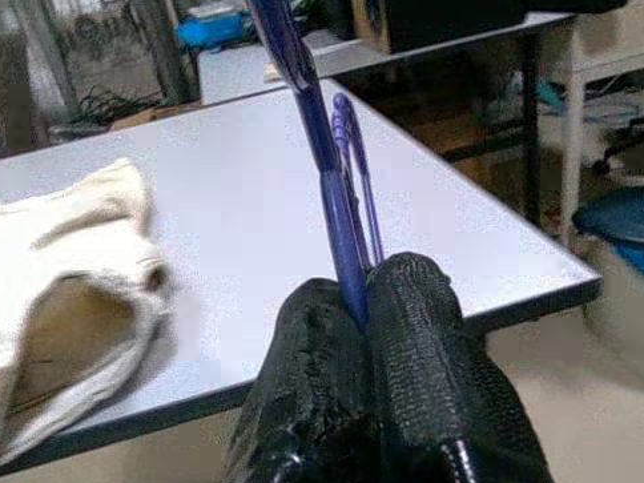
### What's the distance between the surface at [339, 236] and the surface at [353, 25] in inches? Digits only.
46.9

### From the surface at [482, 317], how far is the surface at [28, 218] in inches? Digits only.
17.6

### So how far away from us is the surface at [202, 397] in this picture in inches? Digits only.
10.9

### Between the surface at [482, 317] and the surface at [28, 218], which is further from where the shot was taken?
surface at [28, 218]

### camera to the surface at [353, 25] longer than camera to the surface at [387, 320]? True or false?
true

